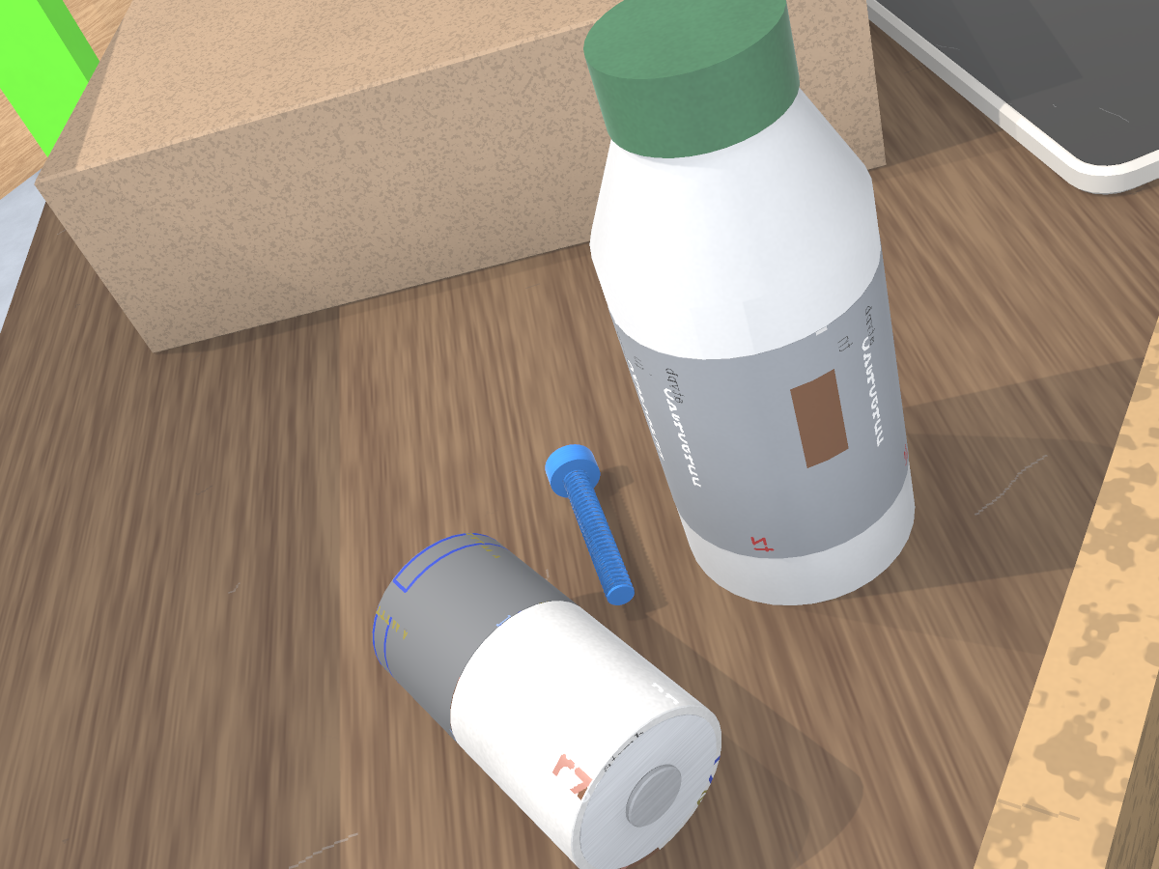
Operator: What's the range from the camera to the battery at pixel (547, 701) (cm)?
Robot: Approx. 19.4 cm
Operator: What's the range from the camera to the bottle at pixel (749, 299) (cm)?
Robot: Approx. 18.0 cm
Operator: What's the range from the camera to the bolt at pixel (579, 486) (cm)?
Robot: Approx. 26.0 cm
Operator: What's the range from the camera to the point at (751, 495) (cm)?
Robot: Approx. 21.1 cm
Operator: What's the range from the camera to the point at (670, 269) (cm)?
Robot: Approx. 18.2 cm
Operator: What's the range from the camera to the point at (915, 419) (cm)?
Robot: Approx. 25.8 cm
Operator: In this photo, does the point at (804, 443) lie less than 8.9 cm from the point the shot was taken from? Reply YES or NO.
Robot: NO
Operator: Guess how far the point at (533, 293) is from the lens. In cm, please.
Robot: Approx. 32.8 cm
